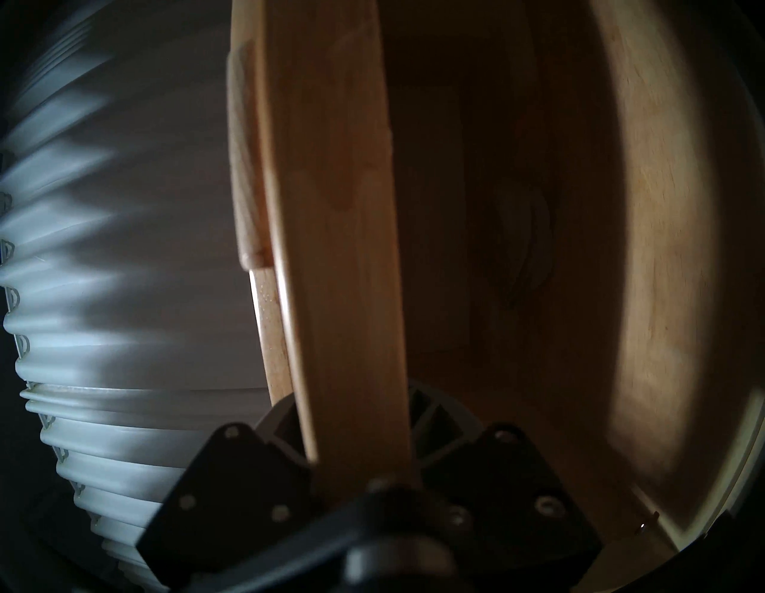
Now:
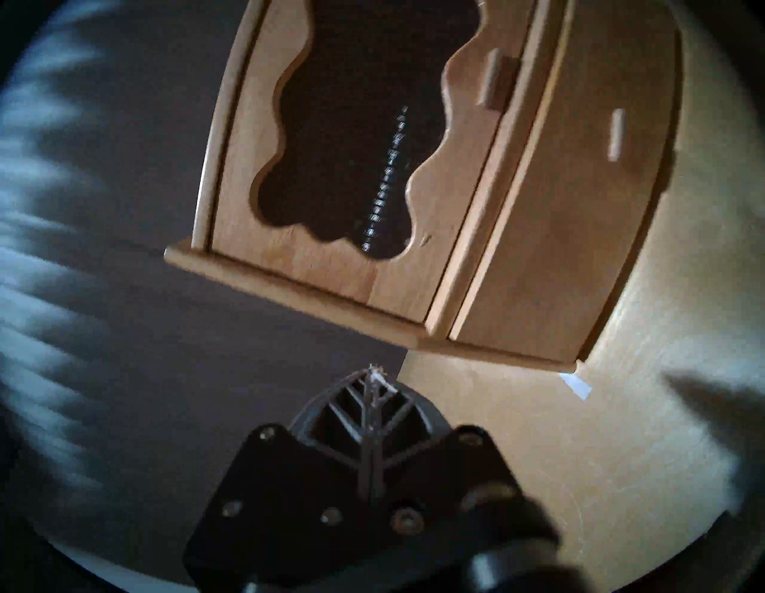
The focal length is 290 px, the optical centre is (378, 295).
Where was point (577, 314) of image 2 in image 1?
out of view
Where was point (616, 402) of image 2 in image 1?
out of view
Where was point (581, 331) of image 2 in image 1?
out of view
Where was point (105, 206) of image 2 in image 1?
[176, 362]
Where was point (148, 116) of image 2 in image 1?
[188, 263]
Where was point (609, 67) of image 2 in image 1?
out of view
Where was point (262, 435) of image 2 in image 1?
on the gripper
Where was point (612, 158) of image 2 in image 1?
out of view
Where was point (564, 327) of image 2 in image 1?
out of view
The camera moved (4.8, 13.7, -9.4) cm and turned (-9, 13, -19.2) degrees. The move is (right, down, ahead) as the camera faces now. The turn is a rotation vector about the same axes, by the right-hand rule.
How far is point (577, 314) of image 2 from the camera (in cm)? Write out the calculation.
In image 1: out of view, so can't triangulate
Estimated depth: about 23.8 cm
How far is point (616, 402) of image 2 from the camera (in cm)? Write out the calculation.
In image 1: out of view, so can't triangulate
Estimated depth: about 22.2 cm
